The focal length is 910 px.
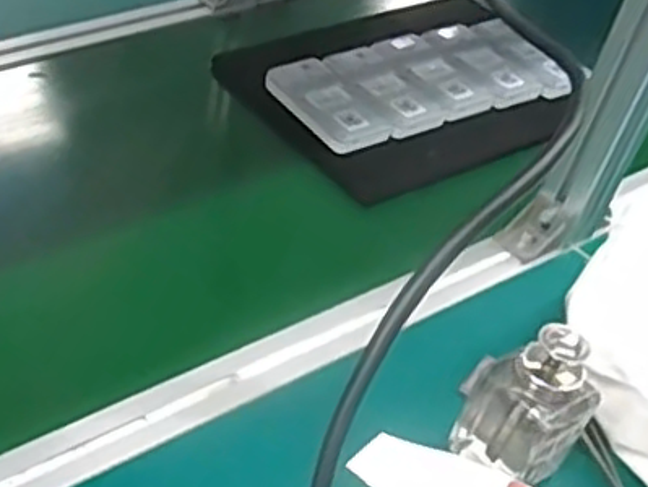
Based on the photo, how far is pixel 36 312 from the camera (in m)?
0.707

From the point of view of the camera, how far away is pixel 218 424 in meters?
0.598

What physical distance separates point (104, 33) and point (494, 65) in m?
0.398

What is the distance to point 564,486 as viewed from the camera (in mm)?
617

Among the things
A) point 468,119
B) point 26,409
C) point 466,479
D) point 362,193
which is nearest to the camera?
point 466,479

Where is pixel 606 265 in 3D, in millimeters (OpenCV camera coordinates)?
(187, 15, 662)

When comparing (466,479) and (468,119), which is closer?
(466,479)

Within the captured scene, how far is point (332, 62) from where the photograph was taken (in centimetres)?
89.7

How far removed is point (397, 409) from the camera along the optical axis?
0.638 meters

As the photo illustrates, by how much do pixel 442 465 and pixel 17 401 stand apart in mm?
331

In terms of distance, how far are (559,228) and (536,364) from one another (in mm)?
238

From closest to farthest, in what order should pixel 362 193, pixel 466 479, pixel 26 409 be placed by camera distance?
pixel 466 479, pixel 26 409, pixel 362 193

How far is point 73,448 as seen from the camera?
1.822 feet

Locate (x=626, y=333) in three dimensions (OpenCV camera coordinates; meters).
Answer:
(0.193, 0.059, 0.644)

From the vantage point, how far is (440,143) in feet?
2.781

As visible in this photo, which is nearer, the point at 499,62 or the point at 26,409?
the point at 26,409

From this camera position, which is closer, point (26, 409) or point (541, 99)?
point (26, 409)

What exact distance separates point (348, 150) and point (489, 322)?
209 millimetres

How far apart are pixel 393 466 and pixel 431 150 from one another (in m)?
0.337

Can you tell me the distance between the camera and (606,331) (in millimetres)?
647

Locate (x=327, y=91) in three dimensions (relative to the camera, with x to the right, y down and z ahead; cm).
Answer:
(0.0, -14.2, 86.1)

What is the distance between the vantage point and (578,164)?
2.460ft

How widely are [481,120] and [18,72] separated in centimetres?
43.9
